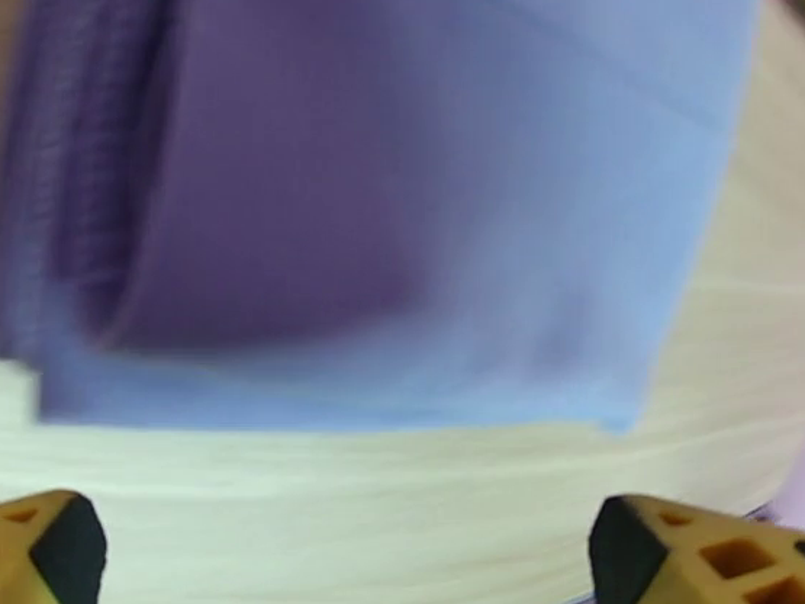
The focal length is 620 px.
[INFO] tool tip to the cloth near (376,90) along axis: 0.08 meters
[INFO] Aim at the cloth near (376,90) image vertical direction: up
